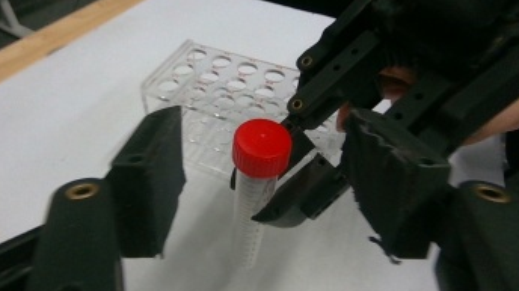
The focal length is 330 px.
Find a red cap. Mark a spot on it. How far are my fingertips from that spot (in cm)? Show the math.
Where the fingertips would meet: pixel (261, 143), depth ~ 11.4 cm
Red cap: pixel (261, 151), depth ~ 11.3 cm
Forward = object depth - fingertip depth = 11.3 - 11.4 = -0.1 cm
Right of the fingertips ~ 0.0 cm
Down from the fingertips ~ 0.3 cm
Total distance = sqrt(forward**2 + right**2 + down**2) = sqrt((-0.1)**2 + 0.0**2 + 0.3**2) = 0.3 cm
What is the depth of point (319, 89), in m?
0.152
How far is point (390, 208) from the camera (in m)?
0.077
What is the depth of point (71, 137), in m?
0.310
